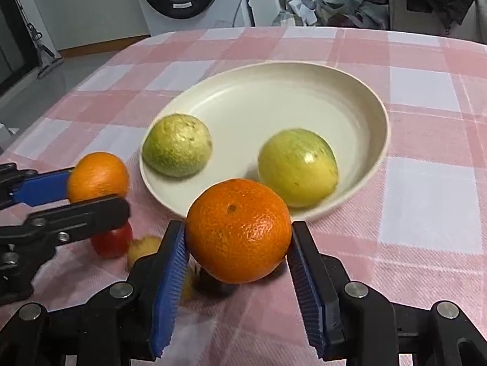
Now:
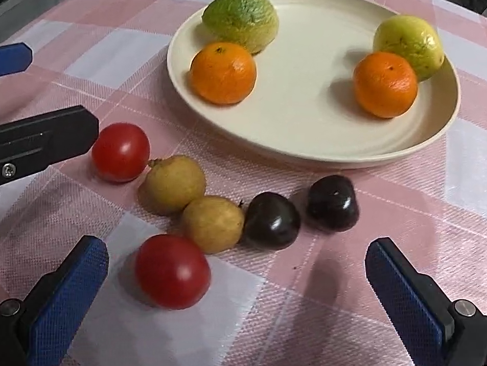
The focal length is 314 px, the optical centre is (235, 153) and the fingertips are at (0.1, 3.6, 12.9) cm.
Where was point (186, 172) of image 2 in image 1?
[151, 248]
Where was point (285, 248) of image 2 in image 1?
[230, 296]
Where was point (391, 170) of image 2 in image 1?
[326, 222]
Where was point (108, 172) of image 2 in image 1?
[105, 252]
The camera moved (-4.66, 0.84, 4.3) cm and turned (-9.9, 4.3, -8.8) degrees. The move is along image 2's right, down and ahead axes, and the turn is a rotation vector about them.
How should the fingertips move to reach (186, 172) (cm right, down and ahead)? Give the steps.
Same point in image 1: (151, 248)
Lens distortion: too large to triangulate
Depth: about 13.6 cm
Right of the camera = (x - centre x) * depth / focal length = (186 - 235) * 13.6 / 314 = -2.1 cm
Down from the camera = (y - centre y) * depth / focal length = (172 - 153) * 13.6 / 314 = 0.8 cm
From the fingertips = (right, down, depth) - fingertips = (-2.1, 0.8, 13.6) - (0.1, 3.6, 12.9) = (-2.2, -2.8, 0.7) cm
If I closed now, would that point be between the fingertips? no
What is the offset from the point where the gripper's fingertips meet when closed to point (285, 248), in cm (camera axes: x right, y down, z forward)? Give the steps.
Same point in image 1: (230, 296)
Lens distortion: large, but it has little effect on this depth
Without the rotation = (230, 296) rotated by (9.9, -4.3, 8.8) degrees = (191, 232)
Disparity in x = 191 - 285 = -94 px
Pixels from centre = 191 - 235 = -44 px
Depth = (focal length * move right - pixels from centre * move ahead) / disparity = (314 * (-4.66) - (-44) * 4.3) / (-94) = (-1463.24 - (-189.2)) / (-94) = -1274.04 / (-94) = 13.6 cm
Right of the camera = (x - centre x) * depth / focal length = (285 - 235) * 13.6 / 314 = 2.2 cm
Down from the camera = (y - centre y) * depth / focal length = (248 - 153) * 13.6 / 314 = 4.1 cm
From the fingertips = (right, down, depth) - fingertips = (2.2, 4.1, 13.6) - (0.1, 3.6, 12.9) = (2.1, 0.5, 0.7) cm
If I closed now, would that point be between the fingertips? maybe
